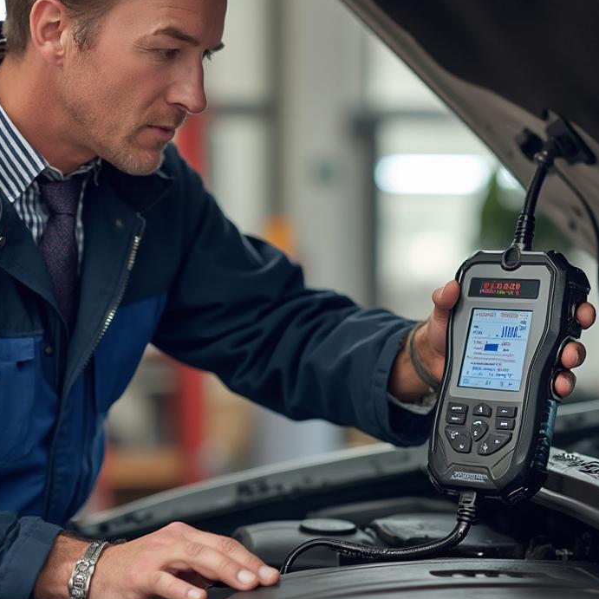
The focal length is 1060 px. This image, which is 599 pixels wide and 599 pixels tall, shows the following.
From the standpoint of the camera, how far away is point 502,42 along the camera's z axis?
1.34 meters

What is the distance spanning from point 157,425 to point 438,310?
434 centimetres

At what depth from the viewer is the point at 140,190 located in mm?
1602

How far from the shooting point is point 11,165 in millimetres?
1472

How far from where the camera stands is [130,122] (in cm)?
149

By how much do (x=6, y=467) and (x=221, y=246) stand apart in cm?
51

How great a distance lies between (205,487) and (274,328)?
0.27 metres

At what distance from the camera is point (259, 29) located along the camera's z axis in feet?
20.6

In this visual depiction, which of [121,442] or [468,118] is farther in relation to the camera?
[121,442]

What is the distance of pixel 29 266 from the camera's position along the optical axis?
4.49 ft

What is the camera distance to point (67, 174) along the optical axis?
5.25 feet

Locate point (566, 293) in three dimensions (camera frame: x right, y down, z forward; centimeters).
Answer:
(31, -1, 121)

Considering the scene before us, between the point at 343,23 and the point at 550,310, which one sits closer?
the point at 550,310

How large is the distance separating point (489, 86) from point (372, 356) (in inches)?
16.4

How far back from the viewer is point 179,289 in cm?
170

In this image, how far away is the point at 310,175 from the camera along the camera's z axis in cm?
603

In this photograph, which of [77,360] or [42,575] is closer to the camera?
[42,575]

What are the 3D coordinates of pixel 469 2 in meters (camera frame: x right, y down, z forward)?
(0.21, -0.37, 1.32)

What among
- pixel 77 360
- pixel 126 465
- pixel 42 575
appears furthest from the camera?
pixel 126 465

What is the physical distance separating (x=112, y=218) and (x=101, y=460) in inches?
16.0

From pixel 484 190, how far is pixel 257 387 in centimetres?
399

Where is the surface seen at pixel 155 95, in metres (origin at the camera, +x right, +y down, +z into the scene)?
(-0.20, -0.28, 1.48)

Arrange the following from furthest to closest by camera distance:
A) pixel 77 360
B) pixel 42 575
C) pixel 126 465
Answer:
pixel 126 465, pixel 77 360, pixel 42 575
